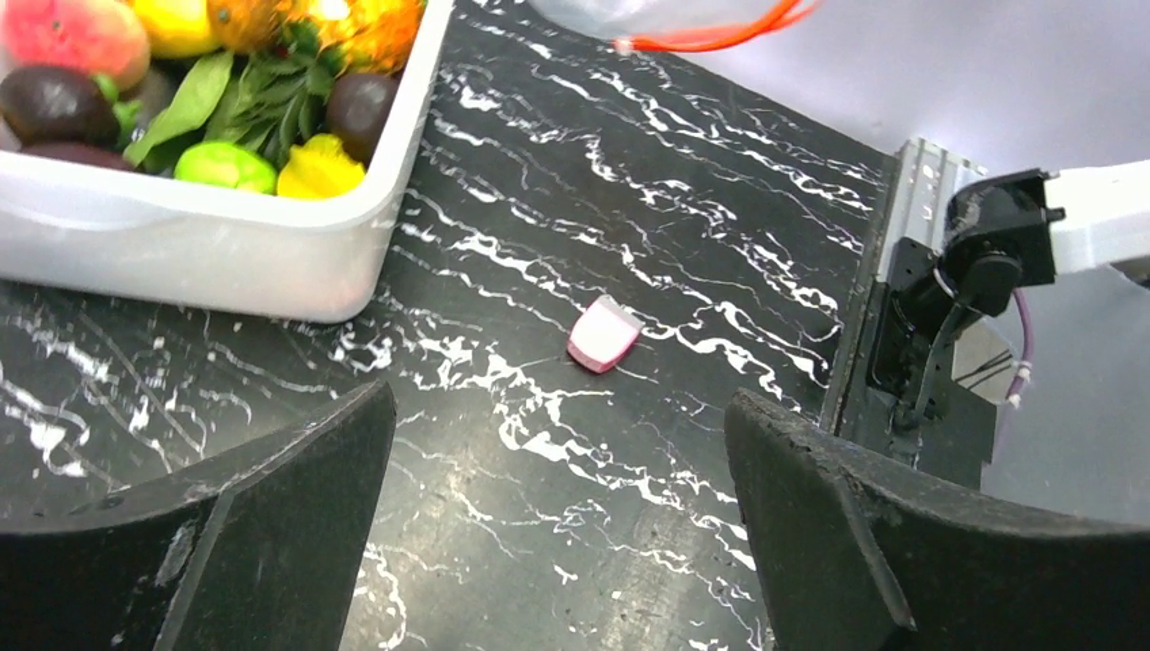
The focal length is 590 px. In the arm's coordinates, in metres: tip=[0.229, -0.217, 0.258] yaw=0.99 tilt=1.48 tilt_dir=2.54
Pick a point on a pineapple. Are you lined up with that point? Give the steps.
Pineapple: at (357, 33)
Going straight down, the gripper lands at: (473, 590)
Offset right in the image ≈ -0.130 m
Offset up in the image ≈ 0.355 m
Image right, in the arm's axes = (cos(yaw), sin(yaw)) = (cos(0.99), sin(0.99)) = (0.549, 0.836)
Image up, in the arm's axes = (-sin(yaw), cos(yaw)) = (-0.836, 0.549)
Move = offset right × image right + offset up × image up = -0.130 × (0.549, 0.836) + 0.355 × (-0.836, 0.549) = (-0.368, 0.086) m
Goal = tip + move = (0.229, -0.217) + (-0.368, 0.086) = (-0.139, -0.131) m
Distance to move = √((-0.368)² + 0.086²) = 0.378 m
Lined up (within 0.02 m)? 0.378 ≥ 0.02, so no
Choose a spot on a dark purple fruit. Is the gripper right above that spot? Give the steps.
Dark purple fruit: at (361, 101)
Going straight down, the gripper lands at: (473, 590)
Offset right in the image ≈ -0.114 m
Offset up in the image ≈ 0.284 m
Image right, in the arm's axes = (cos(yaw), sin(yaw)) = (cos(0.99), sin(0.99)) = (0.549, 0.836)
Image up, in the arm's axes = (-sin(yaw), cos(yaw)) = (-0.836, 0.549)
Move = offset right × image right + offset up × image up = -0.114 × (0.549, 0.836) + 0.284 × (-0.836, 0.549) = (-0.300, 0.061) m
Goal = tip + move = (0.229, -0.217) + (-0.300, 0.061) = (-0.071, -0.156) m
Distance to move = √((-0.300)² + 0.061²) = 0.306 m
Lined up (within 0.02 m)? 0.306 ≥ 0.02, so no
